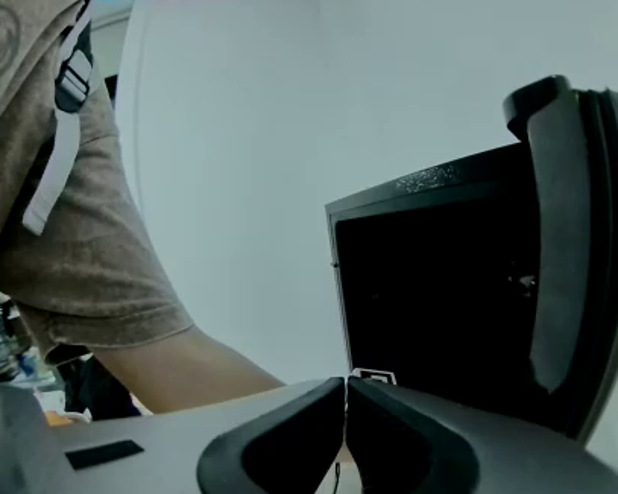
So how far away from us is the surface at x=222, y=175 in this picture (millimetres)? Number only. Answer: 950
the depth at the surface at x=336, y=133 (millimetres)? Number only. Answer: 995
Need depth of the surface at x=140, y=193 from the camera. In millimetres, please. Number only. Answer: 869
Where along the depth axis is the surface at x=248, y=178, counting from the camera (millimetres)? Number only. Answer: 975
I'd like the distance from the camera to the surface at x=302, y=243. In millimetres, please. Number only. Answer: 1035
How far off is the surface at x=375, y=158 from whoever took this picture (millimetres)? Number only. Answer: 865
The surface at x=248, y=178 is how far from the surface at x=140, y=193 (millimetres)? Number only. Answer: 459
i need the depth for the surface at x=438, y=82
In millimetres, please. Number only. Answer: 521
